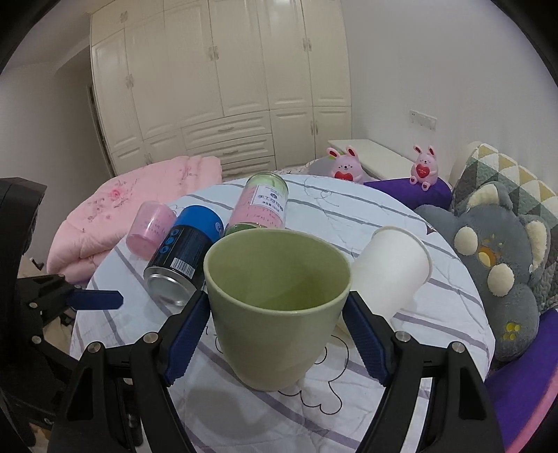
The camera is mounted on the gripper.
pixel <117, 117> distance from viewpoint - 1346 millimeters
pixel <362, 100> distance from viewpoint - 1468 millimeters
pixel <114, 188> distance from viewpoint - 1029 millimeters
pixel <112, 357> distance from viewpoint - 58 millimeters
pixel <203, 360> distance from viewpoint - 162 millimeters
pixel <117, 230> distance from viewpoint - 674 millimeters
